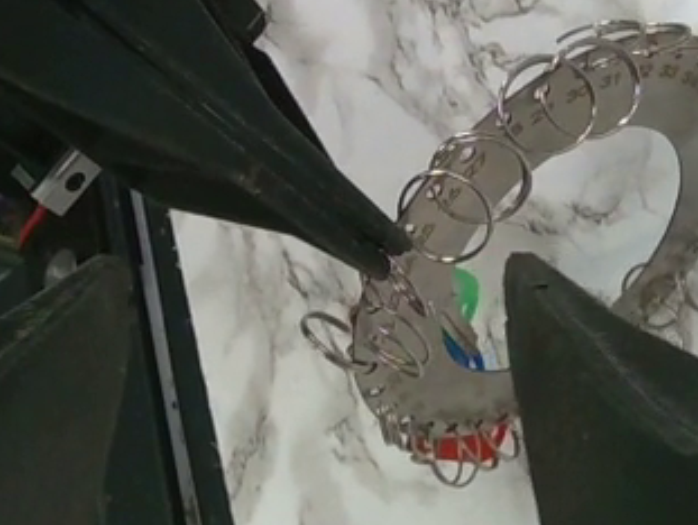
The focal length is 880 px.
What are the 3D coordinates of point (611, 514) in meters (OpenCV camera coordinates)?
(0.026, 0.025, 0.091)

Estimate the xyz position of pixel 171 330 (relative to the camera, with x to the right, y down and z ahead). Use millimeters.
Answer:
(-92, 35, 464)

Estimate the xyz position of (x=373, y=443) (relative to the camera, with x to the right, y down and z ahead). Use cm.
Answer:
(1.0, 7.2, 36.6)

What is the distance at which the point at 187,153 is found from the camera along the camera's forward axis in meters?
0.18

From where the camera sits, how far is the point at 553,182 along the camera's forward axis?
0.34m

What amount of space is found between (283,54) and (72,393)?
14.45 inches

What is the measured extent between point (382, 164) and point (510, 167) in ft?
0.69

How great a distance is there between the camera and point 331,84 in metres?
0.43

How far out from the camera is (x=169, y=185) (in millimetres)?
217

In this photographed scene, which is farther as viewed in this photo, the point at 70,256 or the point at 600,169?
the point at 70,256

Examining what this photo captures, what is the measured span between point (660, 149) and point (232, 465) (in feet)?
0.76

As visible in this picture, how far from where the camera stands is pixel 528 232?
0.34 m

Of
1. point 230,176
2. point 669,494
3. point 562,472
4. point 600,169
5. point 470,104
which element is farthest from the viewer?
point 470,104

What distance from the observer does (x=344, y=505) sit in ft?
1.21

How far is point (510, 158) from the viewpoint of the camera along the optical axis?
192mm

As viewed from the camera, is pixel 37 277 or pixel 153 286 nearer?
pixel 153 286

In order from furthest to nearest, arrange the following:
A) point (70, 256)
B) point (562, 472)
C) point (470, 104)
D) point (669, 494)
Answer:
point (70, 256) > point (470, 104) > point (562, 472) > point (669, 494)

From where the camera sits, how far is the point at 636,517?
8.3 centimetres

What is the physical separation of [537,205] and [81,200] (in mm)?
305

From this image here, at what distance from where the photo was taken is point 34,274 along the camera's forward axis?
546 mm

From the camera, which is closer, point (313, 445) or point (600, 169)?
point (600, 169)

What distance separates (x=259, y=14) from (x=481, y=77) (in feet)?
0.53
